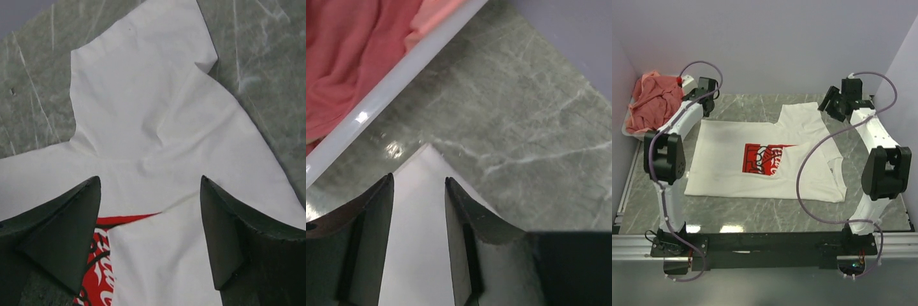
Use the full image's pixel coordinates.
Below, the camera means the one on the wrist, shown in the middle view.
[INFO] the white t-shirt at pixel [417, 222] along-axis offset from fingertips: 2.9 cm
